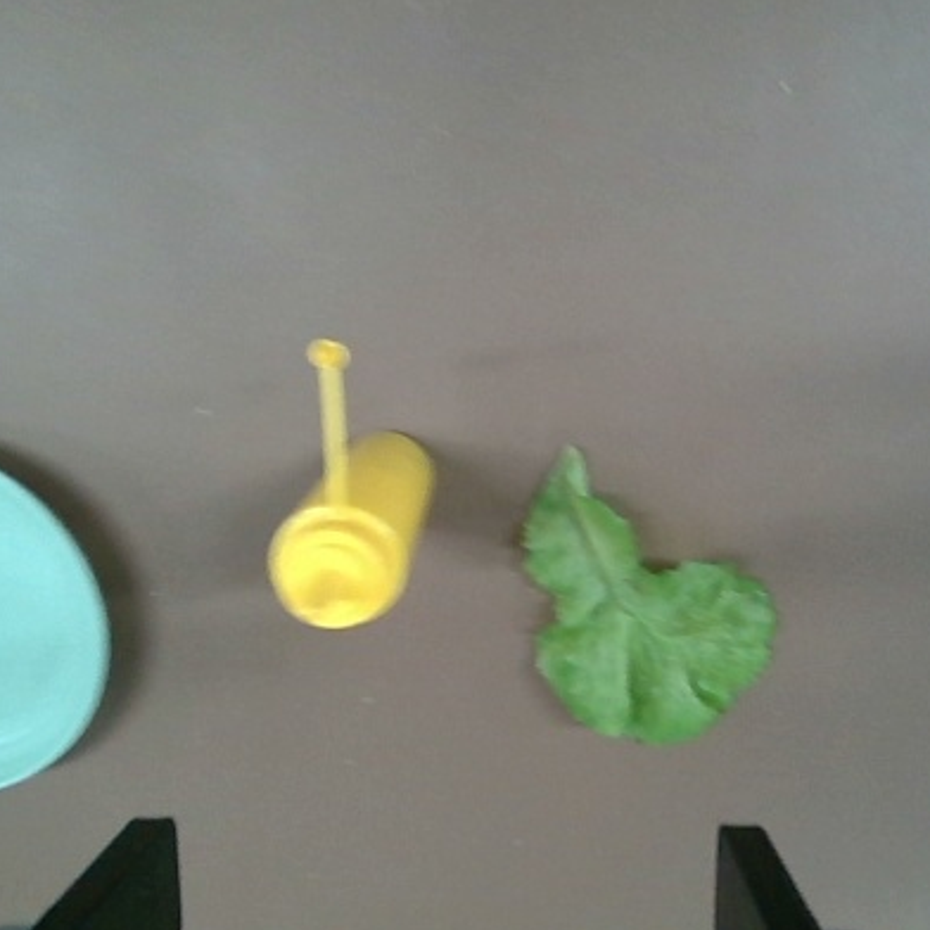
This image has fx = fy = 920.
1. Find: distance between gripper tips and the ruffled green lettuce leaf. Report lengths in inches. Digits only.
12.8
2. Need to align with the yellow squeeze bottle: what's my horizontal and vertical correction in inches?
left: 1.7, up: 1.2
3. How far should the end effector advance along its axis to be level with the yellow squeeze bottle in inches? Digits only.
6.5
